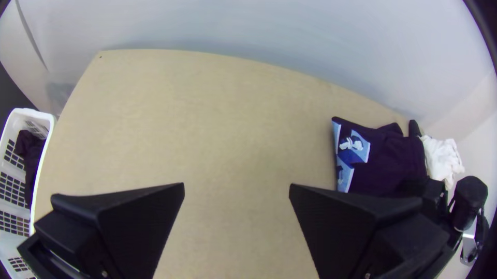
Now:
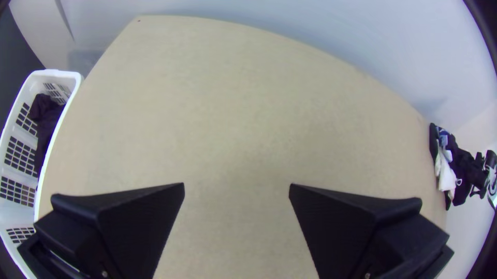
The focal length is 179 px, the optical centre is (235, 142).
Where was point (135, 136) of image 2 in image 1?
[100, 178]
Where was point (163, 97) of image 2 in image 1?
[120, 139]
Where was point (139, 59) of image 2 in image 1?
[99, 100]
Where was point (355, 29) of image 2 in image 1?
[313, 37]
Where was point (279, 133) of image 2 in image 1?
[226, 165]
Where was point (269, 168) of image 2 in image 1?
[217, 201]
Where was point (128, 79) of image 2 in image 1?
[91, 123]
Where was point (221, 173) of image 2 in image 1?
hidden
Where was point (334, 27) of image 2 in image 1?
[290, 39]
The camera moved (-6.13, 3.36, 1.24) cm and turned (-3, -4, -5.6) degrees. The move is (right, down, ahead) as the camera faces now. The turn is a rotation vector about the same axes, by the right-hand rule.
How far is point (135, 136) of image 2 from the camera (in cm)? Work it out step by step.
Match in image 1: (100, 178)
Lens distortion: too large to triangulate
Depth by eye ≈ 22.7 cm
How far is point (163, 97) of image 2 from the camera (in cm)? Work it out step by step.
Match in image 1: (120, 139)
Lens distortion: too large to triangulate
Depth by eye ≈ 25.3 cm
